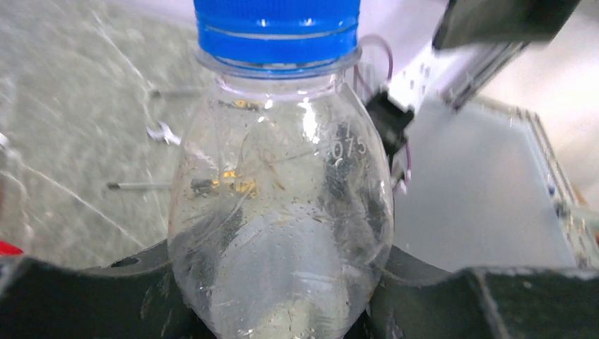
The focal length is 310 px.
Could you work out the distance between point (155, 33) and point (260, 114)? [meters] Roughly 0.651 meters.
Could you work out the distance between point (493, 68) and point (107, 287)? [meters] Roughly 0.797 meters.
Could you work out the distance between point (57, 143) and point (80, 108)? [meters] Roughly 0.070 meters.
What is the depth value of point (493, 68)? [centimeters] Close to 65.6 centimeters.
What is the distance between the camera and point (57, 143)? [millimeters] Estimated at 423 millimeters.
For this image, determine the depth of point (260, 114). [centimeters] That's 6.3 centimeters.
